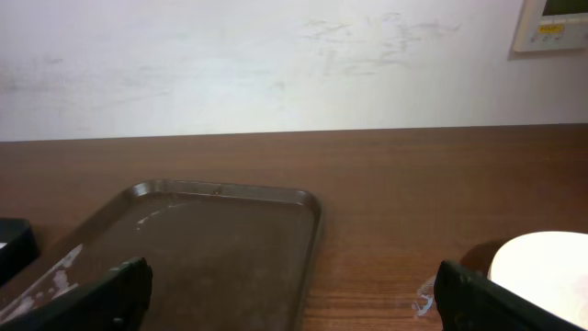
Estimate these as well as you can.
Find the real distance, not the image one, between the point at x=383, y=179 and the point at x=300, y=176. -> Approx. 12.7 cm.
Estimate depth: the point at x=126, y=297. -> Approx. 8.2 cm.
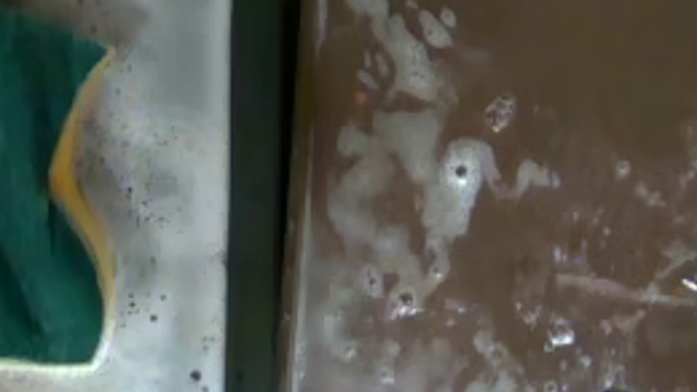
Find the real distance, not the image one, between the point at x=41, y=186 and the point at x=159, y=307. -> Approx. 6.7 cm.
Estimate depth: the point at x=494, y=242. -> Approx. 37.5 cm.
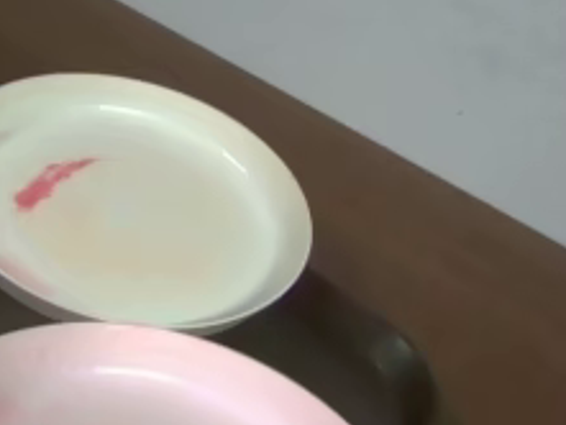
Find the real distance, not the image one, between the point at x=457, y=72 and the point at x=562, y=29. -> Approx. 7.6 cm.
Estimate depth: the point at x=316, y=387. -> Approx. 39.7 cm.
